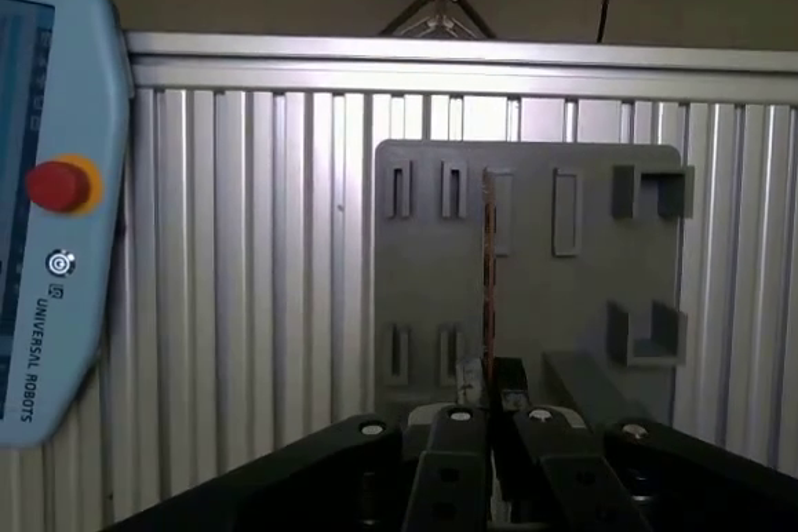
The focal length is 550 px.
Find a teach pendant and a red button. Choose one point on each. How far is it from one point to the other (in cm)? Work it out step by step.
Teach pendant: pixel (42, 328), depth ≈ 33.4 cm
Red button: pixel (59, 183), depth ≈ 31.0 cm
Gap in the image plane ≈ 9.3 cm
Depth gap = 33.4 - 31.0 = 2.4 cm
Straight-line distance = sqrt(gap in the image plane^2 + depth gap^2) = sqrt(9.3^2 + 2.4^2) = 9.6 cm
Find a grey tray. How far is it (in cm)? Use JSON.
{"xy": [579, 287], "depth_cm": 37.3}
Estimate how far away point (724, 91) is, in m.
0.375
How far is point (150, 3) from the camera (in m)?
1.164
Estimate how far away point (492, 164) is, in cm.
36.2
